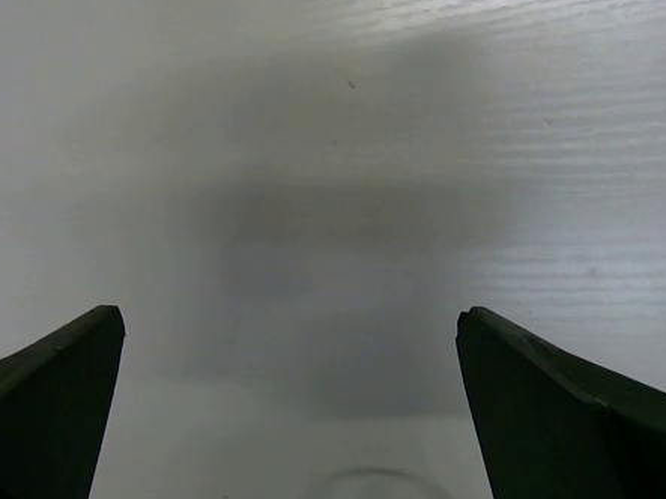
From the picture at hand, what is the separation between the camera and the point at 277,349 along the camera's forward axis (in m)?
0.23

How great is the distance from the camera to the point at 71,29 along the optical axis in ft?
0.66

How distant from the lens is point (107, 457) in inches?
10.23

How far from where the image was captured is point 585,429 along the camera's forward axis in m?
0.09

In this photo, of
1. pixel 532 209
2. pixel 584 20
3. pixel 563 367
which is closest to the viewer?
pixel 563 367

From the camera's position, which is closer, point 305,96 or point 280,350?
point 305,96

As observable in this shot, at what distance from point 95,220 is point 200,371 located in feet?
0.24

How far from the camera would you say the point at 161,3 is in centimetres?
19.4

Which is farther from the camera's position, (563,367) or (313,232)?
(313,232)

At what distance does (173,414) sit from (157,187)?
9.7 cm

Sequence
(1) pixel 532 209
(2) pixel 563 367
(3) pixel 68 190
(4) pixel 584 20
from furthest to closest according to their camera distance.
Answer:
(3) pixel 68 190 > (1) pixel 532 209 > (4) pixel 584 20 > (2) pixel 563 367

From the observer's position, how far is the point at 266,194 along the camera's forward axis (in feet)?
0.69

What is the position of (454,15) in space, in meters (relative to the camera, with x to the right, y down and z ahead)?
(0.037, -0.072, 0.182)

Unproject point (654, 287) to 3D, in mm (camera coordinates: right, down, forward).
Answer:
(105, 12, 199)

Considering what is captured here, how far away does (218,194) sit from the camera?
0.21m

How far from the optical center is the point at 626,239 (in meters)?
0.20

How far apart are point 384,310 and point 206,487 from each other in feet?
0.38

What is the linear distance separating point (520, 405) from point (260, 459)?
0.526 feet

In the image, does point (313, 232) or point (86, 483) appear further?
point (313, 232)

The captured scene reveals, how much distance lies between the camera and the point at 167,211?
218 millimetres

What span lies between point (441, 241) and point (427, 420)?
71mm

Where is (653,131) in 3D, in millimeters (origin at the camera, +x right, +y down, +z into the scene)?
(98, -36, 184)

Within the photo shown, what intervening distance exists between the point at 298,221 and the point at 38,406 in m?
0.13
